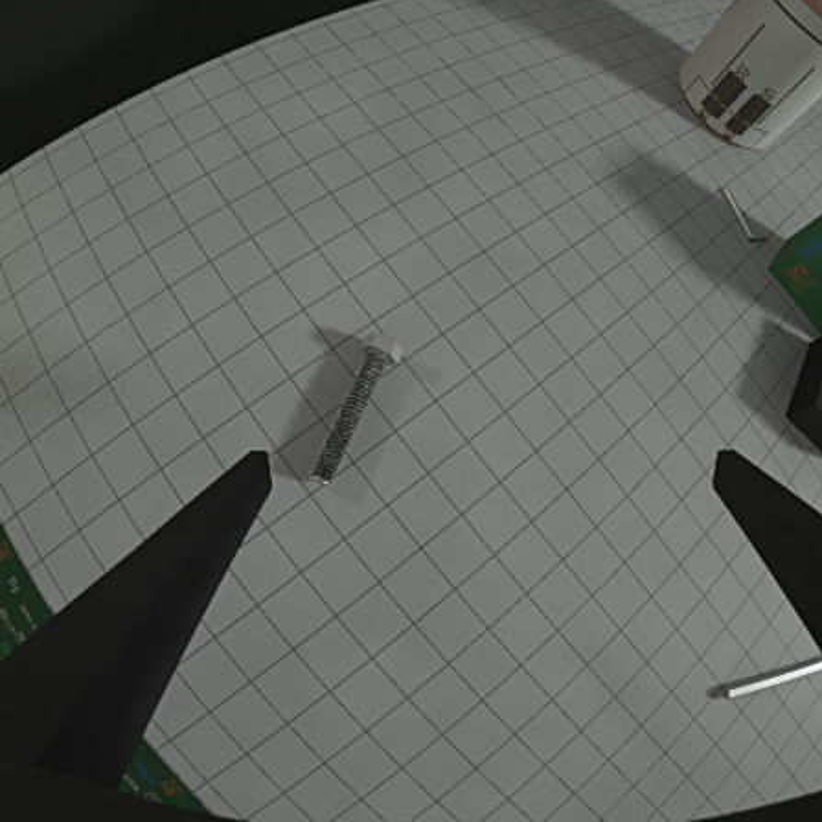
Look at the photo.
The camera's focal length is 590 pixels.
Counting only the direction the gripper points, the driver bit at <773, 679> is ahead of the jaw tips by 4 centimeters.
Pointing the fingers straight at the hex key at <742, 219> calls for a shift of 14 centimeters to the right and 5 centimeters up.
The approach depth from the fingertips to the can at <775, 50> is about 16 centimeters.
